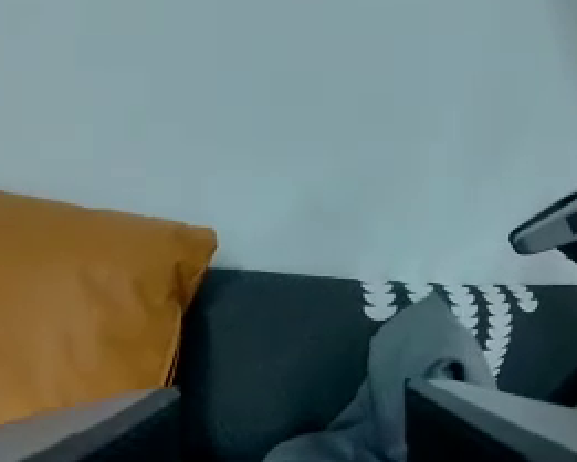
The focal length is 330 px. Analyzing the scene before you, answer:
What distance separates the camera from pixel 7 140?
1.270 feet

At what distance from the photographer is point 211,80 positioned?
0.41 m

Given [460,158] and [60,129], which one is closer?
[60,129]

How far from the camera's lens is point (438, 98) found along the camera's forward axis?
43.4 cm

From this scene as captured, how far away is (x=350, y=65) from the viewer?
1.347ft

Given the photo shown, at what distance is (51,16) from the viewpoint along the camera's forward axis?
342 millimetres

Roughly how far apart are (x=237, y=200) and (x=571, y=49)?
2.034 ft

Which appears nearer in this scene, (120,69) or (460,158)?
(120,69)

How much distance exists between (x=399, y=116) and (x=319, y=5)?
0.18 metres

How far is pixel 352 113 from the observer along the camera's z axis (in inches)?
17.11

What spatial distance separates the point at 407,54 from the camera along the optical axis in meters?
0.41

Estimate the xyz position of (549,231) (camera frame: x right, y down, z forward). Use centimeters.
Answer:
(27.6, 0.3, 30.0)

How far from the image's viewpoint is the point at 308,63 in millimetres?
406

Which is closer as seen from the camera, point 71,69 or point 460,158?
point 71,69

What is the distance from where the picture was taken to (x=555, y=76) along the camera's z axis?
0.43m

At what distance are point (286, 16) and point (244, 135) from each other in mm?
166

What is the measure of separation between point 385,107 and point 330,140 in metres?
0.09

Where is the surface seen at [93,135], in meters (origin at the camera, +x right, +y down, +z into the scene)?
(-0.265, -0.128, 0.405)

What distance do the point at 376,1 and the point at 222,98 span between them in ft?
0.81

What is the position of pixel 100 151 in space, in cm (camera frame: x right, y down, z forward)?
(-25.6, -10.7, 41.1)

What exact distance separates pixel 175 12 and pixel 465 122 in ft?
1.42
